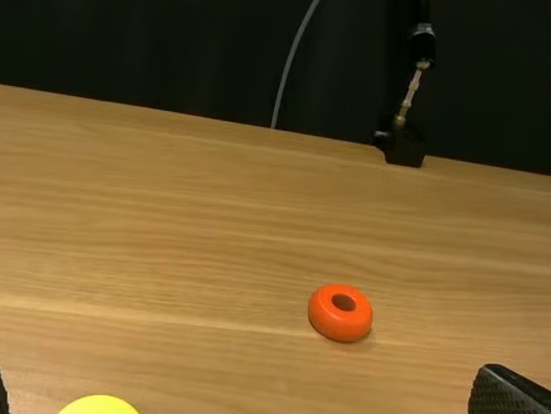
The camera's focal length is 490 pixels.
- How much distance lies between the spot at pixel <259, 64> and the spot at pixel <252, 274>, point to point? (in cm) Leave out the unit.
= 38.9
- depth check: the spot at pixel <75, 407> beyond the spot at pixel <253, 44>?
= No.
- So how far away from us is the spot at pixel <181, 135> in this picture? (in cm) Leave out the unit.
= 54.5
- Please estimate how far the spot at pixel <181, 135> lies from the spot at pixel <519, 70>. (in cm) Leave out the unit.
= 49.7
